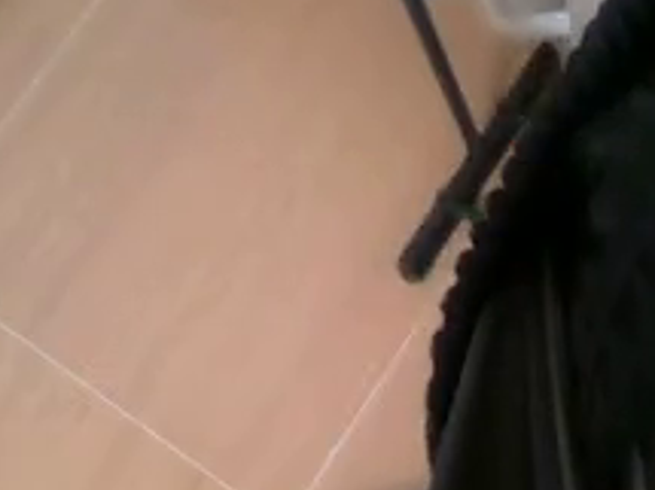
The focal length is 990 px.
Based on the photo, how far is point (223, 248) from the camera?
157.5cm

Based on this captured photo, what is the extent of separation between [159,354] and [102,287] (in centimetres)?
15.9

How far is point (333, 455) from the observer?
4.543ft

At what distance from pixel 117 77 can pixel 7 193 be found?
10.33 inches

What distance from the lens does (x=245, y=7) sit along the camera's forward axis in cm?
173.5

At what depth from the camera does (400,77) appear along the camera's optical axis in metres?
1.578

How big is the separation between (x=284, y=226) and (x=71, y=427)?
0.439 m

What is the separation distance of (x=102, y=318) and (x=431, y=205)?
541 mm

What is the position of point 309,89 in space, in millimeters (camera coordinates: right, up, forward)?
(-20, 243, 1628)

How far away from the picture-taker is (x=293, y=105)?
162.7 centimetres

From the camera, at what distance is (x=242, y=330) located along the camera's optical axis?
4.956 feet

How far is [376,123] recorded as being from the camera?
1.562 metres

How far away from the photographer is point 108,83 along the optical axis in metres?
1.772

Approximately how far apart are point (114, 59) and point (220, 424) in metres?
0.682

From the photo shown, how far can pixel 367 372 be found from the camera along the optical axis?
4.636ft

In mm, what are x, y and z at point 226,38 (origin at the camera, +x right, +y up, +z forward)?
(-154, 336, 1723)

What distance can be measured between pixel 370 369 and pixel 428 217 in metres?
0.234

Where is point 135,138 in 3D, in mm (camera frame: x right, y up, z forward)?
(-300, 168, 1711)
